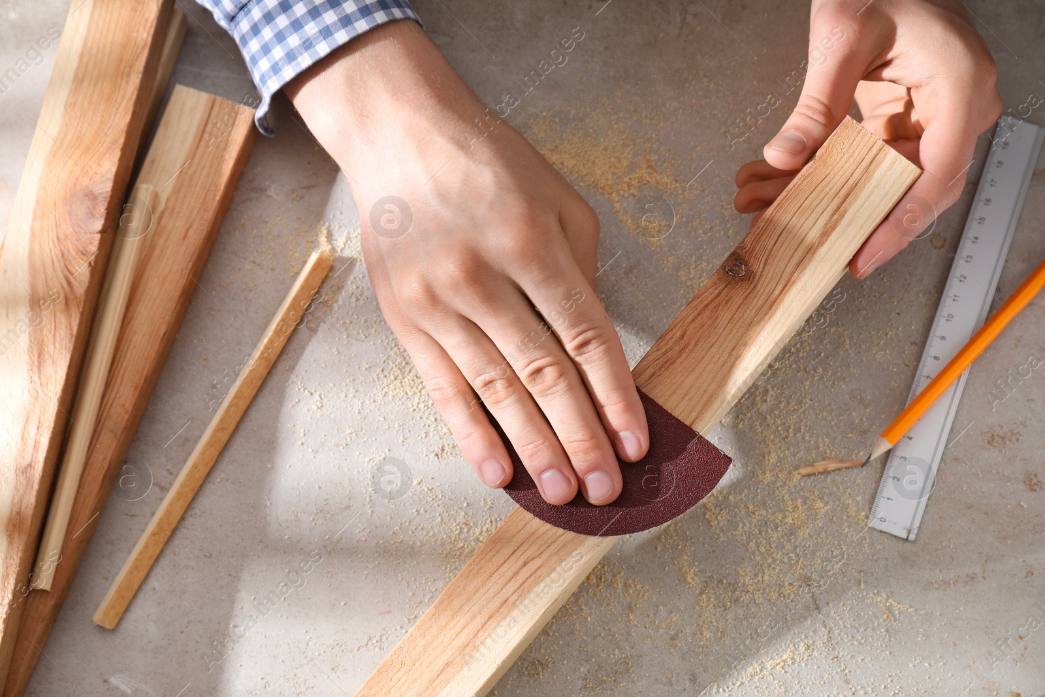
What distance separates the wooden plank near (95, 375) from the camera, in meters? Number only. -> 0.347
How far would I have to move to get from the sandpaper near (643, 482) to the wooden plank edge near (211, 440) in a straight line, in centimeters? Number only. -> 20.3
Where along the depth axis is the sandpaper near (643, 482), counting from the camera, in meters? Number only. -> 0.293
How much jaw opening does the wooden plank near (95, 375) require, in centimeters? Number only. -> 1.0
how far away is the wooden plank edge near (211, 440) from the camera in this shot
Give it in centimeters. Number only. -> 36.1
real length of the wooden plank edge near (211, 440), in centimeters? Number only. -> 20.4
